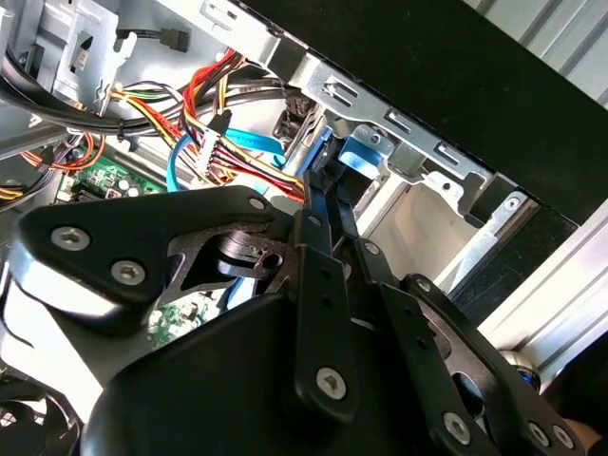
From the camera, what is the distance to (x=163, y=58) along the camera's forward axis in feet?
0.920

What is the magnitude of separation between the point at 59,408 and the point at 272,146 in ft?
1.074

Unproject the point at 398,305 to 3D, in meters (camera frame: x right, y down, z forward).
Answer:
(0.024, 0.020, 0.095)

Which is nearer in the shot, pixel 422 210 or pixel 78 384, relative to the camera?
pixel 78 384

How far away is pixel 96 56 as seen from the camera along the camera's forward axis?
9.05 inches

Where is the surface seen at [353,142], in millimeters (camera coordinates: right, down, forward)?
(20, -33, 147)

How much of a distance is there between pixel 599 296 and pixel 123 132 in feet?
1.452

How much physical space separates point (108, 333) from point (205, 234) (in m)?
0.032

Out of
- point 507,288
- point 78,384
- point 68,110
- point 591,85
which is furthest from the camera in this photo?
point 591,85

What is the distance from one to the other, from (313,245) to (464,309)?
0.291 ft

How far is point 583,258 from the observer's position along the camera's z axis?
0.344m

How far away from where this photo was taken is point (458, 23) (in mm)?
115

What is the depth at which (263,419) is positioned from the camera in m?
0.062

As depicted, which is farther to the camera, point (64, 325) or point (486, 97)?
point (486, 97)

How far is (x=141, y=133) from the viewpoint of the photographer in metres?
0.257

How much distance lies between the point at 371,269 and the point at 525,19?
0.860 ft

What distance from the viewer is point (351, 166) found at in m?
0.149

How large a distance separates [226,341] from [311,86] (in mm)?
93

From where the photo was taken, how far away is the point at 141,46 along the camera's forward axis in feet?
0.906

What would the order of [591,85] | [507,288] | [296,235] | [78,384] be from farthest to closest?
1. [591,85]
2. [507,288]
3. [296,235]
4. [78,384]

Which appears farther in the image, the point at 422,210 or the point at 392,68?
the point at 422,210

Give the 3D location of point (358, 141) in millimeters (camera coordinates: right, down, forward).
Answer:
(22, -33, 147)

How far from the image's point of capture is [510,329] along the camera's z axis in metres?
0.381
